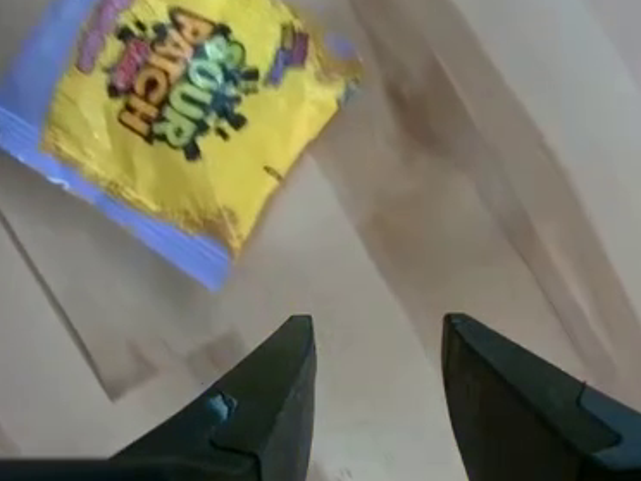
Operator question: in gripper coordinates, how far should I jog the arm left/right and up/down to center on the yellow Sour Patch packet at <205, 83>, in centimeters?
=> Left: 4.6 cm; up: 4.5 cm
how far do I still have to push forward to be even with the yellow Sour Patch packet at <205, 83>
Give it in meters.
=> 0.060 m
